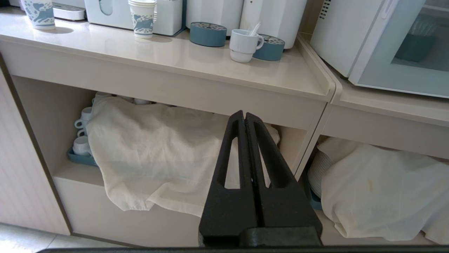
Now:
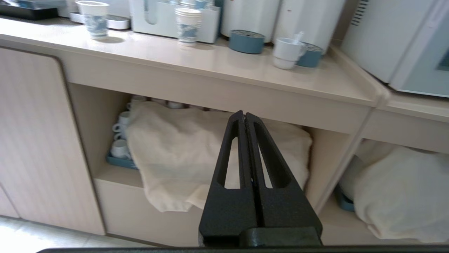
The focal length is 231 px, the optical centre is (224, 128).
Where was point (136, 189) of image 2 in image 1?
[98, 187]
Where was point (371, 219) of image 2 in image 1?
[338, 218]
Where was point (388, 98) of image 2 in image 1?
[340, 92]
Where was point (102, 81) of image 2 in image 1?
[47, 74]
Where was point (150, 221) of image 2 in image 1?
[115, 221]
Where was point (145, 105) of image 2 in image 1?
[108, 101]
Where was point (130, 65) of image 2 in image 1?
[72, 57]
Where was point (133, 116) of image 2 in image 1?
[95, 112]
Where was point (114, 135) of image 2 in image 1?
[77, 131]
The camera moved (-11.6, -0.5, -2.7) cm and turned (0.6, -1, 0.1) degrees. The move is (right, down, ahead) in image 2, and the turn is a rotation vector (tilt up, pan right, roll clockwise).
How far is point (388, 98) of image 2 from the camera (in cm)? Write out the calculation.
Same point in image 1: (340, 92)
Lens distortion: small
With the camera's turn undone = (340, 92) rotated by (-0.6, 1, -0.1) degrees = (345, 94)
Disparity in x = 345 − 388 = -43 px
Pixels from centre = 345 − 224 = 121 px
Depth = (focal length × move right − pixels from centre × move ahead) ÷ disparity = (231 × (-11.6) − 121 × (-2.7)) ÷ (-43) = (-2679.6 − (-326.7)) ÷ (-43) = -2352.9 ÷ (-43) = 54.7 cm
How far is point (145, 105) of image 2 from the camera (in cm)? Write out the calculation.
Same point in image 1: (108, 101)
Lens distortion: small
With the camera's turn undone = (108, 101) rotated by (-0.6, 1, -0.1) degrees = (113, 104)
Disparity in x = 113 − 145 = -32 px
Pixels from centre = 113 − 224 = -111 px
Depth = (focal length × move right − pixels from centre × move ahead) ÷ disparity = (231 × (-11.6) − (-111) × (-2.7)) ÷ (-32) = (-2679.6 − 299.7) ÷ (-32) = -2979.3 ÷ (-32) = 93.1 cm
